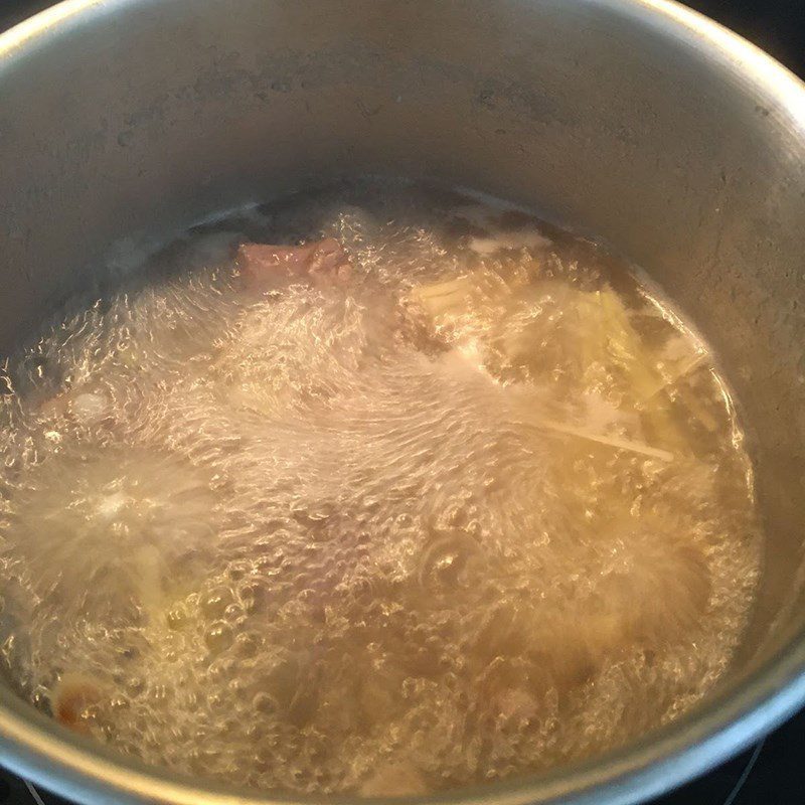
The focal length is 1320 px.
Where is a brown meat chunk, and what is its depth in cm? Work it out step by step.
Pixel: (293, 264)
Endpoints: (237, 265), (348, 262)
Size in pixels = sqrt((348 - 237)^2 + (265 - 262)^2) = 111 px
Actual size ≈ 3.6 cm
Depth = focal length * actual size / size in pixels = 1320 * 3.6 / 111 = 42.8 cm
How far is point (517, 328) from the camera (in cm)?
41.5
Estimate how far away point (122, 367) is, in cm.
40.5
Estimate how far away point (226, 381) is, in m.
0.402
